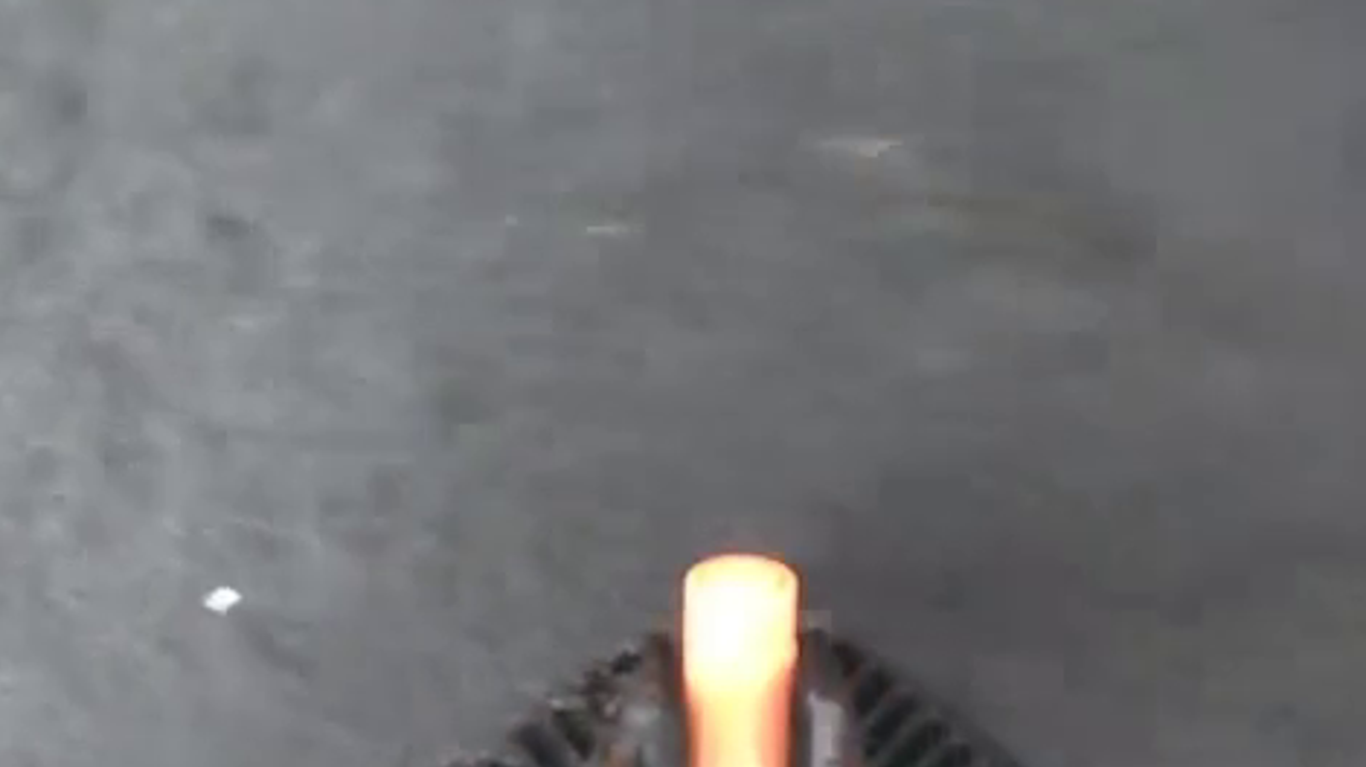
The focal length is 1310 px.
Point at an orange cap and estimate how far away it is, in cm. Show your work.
Location: (739, 695)
Opposite edges: (684, 707), (791, 707)
Apparent span = 791 - 684 = 107 px
Real span: about 1.0 cm
Distance = focal length * real span / apparent span = 1310 * 1.0 / 107 = 12.2 cm
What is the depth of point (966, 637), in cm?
14.1
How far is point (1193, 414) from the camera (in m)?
0.128
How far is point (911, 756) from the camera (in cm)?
11.2
